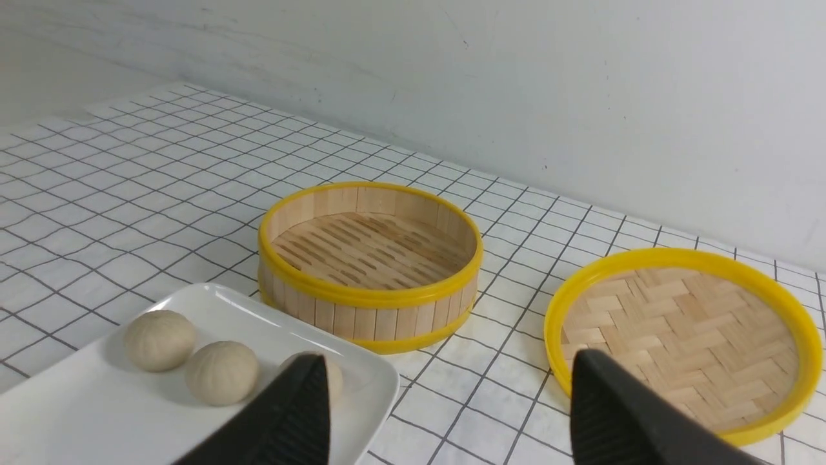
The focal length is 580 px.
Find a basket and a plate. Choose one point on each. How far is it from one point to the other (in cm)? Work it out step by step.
Basket: at (371, 247), depth ≈ 62.6 cm
Plate: at (99, 412), depth ≈ 42.9 cm
Difference across the image ≈ 21.6 cm
Depth difference = 62.6 - 42.9 = 19.7 cm
Straight-line distance = sqrt(difference across the image^2 + depth difference^2) = sqrt(21.6^2 + 19.7^2) = 29.2 cm
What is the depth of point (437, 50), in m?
0.844
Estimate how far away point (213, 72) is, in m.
1.079
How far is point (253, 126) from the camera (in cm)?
94.8
